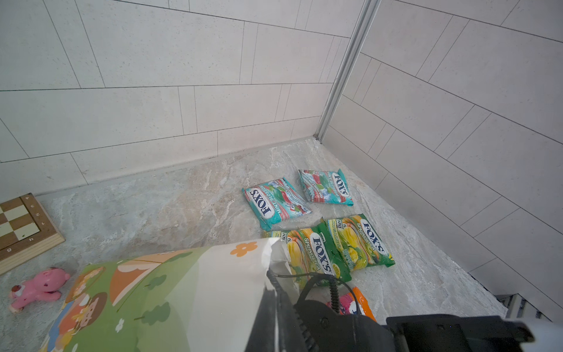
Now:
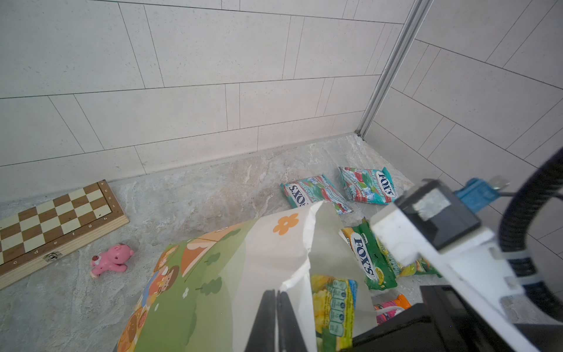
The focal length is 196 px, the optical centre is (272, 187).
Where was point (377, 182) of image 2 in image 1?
[333, 183]
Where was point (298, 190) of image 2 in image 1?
[259, 194]
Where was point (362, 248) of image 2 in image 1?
[321, 247]
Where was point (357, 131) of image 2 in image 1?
[315, 135]
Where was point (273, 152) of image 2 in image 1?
[234, 157]
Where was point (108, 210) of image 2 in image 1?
[35, 229]
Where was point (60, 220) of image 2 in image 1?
out of view
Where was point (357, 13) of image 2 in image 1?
[309, 25]
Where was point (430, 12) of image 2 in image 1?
[371, 30]
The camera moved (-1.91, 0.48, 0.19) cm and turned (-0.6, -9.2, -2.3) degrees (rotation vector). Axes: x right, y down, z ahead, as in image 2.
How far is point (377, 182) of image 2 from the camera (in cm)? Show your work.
In image 1: (333, 183)
Lens distortion: small
With the camera's turn undone = (333, 183) rotated by (0.6, 9.2, 2.3) degrees = (370, 184)
Shift in x = 370 − 377 = -7 px, too small to triangulate
Estimated depth ≈ 55.7 cm
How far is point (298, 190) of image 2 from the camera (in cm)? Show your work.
In image 1: (259, 194)
Lens distortion: small
With the camera's turn undone = (259, 194) rotated by (0.6, 9.2, 2.3) degrees = (290, 192)
Shift in x = 290 − 298 = -8 px, too small to triangulate
Estimated depth ≈ 49.4 cm
